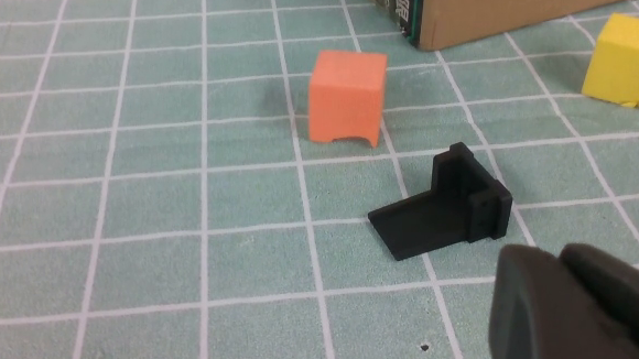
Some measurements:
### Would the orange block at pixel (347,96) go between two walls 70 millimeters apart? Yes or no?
yes

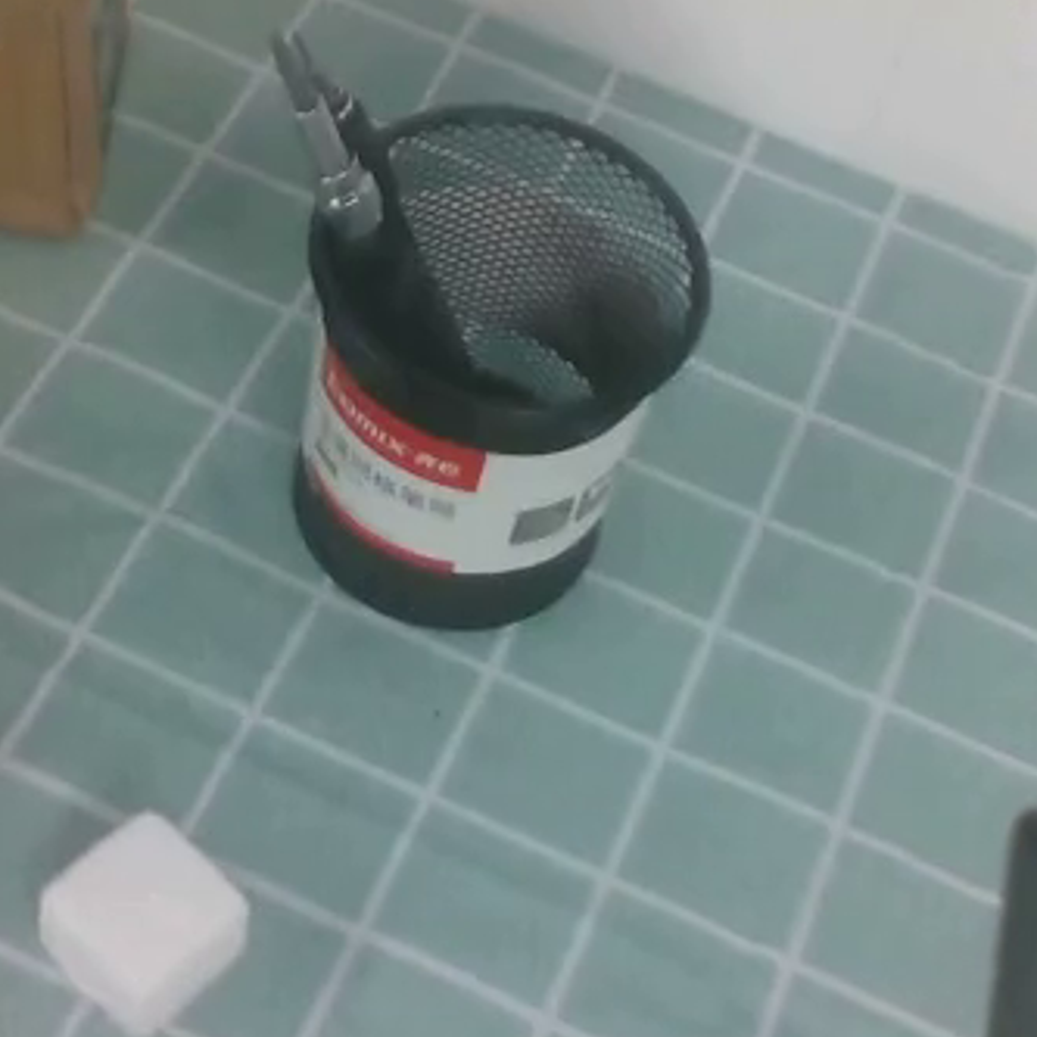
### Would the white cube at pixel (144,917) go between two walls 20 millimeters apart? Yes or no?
no

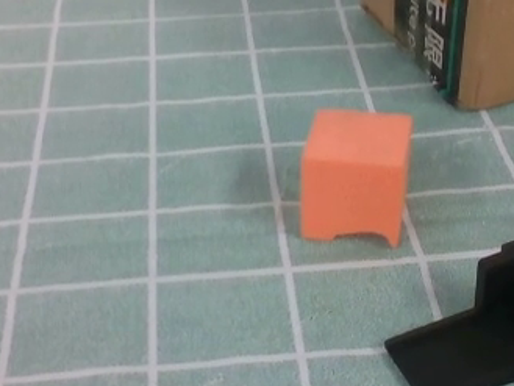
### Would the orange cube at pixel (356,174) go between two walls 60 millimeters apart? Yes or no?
yes

